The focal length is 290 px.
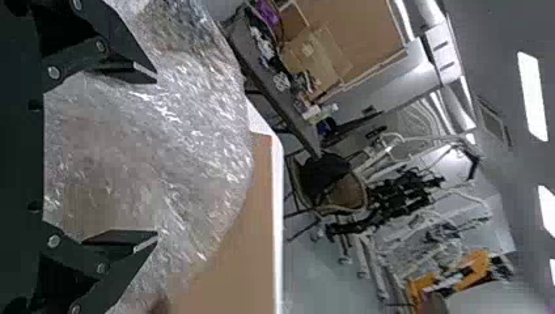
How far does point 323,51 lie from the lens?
169.8 cm

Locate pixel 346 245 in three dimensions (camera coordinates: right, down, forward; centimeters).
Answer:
(78.1, 108.1, 342.3)

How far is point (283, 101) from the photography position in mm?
1410

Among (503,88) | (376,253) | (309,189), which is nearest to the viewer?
(309,189)

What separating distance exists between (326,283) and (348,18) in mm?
2717

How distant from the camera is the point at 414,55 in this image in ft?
14.713

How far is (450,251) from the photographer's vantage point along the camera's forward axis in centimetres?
422.7

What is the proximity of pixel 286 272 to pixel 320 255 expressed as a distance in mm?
774

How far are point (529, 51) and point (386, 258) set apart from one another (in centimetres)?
327.5

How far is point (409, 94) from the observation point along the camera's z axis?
4.798m

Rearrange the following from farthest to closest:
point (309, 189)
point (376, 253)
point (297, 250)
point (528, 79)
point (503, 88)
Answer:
1. point (376, 253)
2. point (503, 88)
3. point (528, 79)
4. point (297, 250)
5. point (309, 189)

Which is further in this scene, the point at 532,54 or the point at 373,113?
the point at 373,113

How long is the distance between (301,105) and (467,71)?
12.758 feet

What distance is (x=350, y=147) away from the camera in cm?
502.8

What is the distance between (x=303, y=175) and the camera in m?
2.073

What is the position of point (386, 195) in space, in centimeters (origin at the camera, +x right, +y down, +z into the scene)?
(111.2, 42.0, 299.5)

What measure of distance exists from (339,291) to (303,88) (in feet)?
7.028

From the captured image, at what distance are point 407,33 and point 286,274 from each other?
3.928 meters

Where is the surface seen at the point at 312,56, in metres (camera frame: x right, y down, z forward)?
(0.183, -0.592, 1.695)

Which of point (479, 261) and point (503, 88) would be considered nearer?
point (503, 88)

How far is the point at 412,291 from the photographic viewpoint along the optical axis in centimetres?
507.2

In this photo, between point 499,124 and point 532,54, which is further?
point 499,124

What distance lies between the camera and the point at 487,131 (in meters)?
4.580
